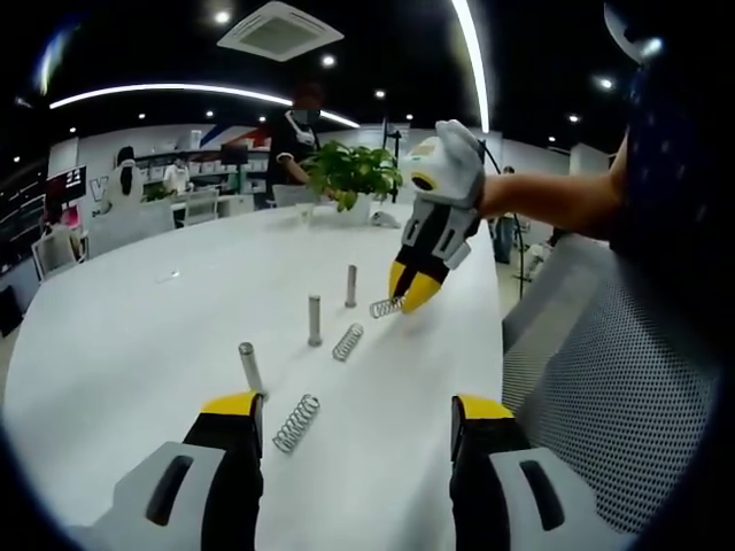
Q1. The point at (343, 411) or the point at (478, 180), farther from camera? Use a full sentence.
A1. Of the point at (343, 411) and the point at (478, 180), the one sitting further away is the point at (478, 180).

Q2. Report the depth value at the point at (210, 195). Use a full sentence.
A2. The z-distance from the camera to the point at (210, 195) is 233.9 cm.

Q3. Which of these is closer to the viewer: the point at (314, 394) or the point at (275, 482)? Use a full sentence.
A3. In the comparison between the point at (314, 394) and the point at (275, 482), the closer to the camera is the point at (275, 482).

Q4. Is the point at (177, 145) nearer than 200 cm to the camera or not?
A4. nope

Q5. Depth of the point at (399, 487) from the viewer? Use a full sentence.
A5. From the lens, the point at (399, 487) is about 11.9 cm away.

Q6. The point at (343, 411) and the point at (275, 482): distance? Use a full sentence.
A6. Measured in 3D, the distance from the point at (343, 411) to the point at (275, 482) is 8.4 cm.

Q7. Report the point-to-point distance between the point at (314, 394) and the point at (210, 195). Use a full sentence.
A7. The point at (210, 195) lies at a distance from the point at (314, 394) of about 301.8 cm.

